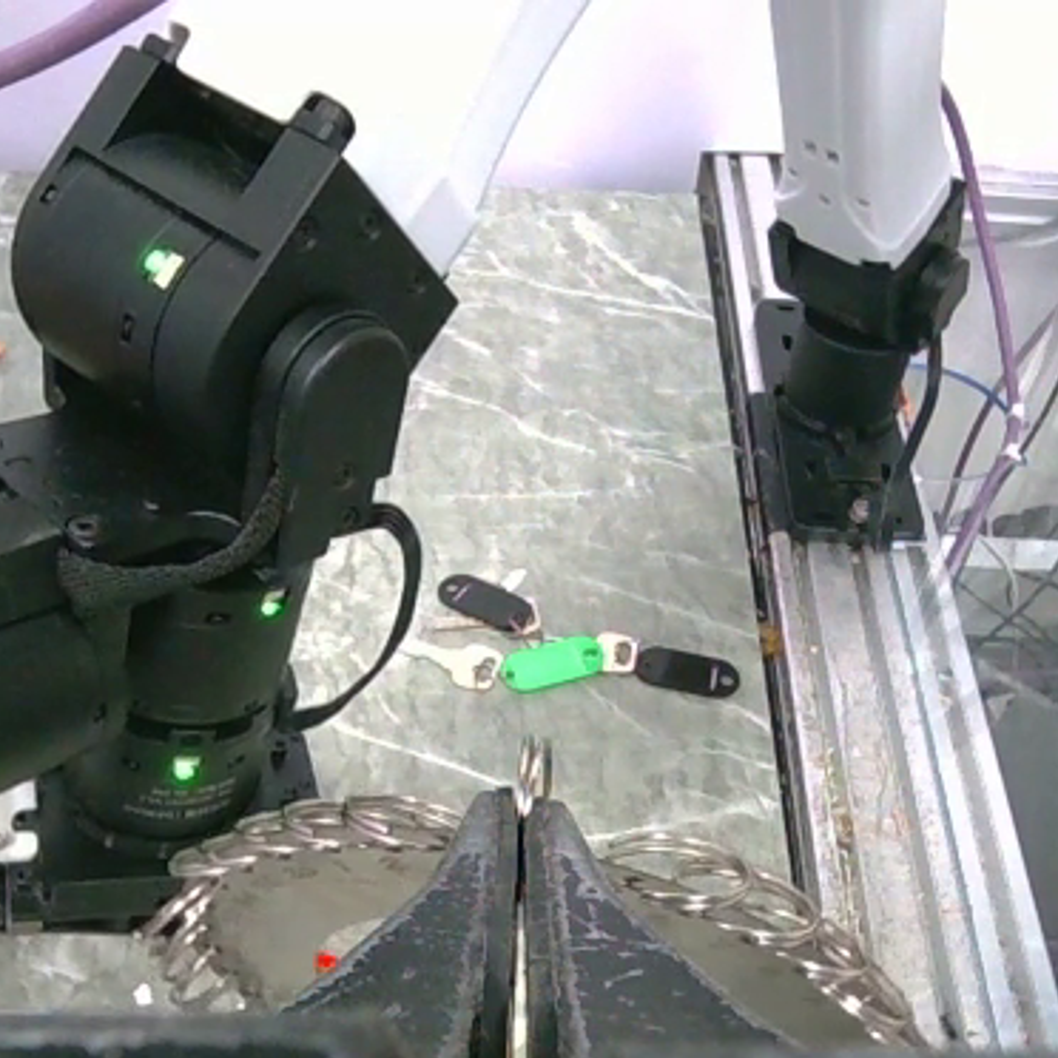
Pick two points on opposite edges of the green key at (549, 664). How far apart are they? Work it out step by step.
True size ~ 4.8 cm
Edge pixels: (502, 676), (601, 651)
Size in pixels = sqrt((601 - 502)**2 + (676 - 651)**2) = 102 px
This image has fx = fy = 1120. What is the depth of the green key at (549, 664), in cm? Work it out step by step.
Depth = focal length * true size / size in pixels = 1120 * 4.8 / 102 = 52.7 cm
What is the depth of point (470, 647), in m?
0.53
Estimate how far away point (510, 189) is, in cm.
77.7
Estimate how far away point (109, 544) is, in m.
0.23
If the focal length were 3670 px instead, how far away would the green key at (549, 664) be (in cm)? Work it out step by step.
Depth = focal length * true size / size in pixels = 3670 * 4.8 / 102 = 172.7 cm
